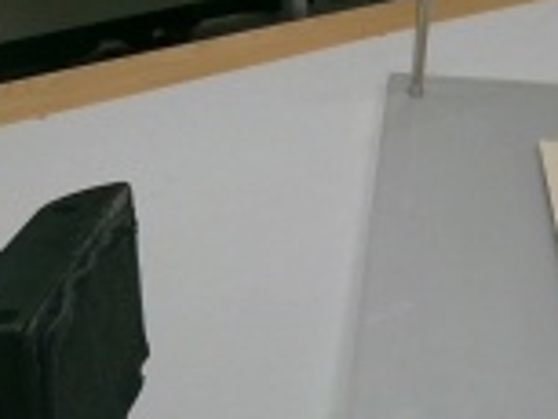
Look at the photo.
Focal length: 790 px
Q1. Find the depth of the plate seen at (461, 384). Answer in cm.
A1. 22.4 centimetres.

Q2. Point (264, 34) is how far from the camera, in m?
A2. 0.534 metres.

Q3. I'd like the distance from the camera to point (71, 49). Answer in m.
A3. 2.187 metres.

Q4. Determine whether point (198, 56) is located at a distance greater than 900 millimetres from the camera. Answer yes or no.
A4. No.

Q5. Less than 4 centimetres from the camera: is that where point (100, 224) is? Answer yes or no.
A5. No.

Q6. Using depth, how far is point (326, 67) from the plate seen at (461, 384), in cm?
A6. 24.7 centimetres.

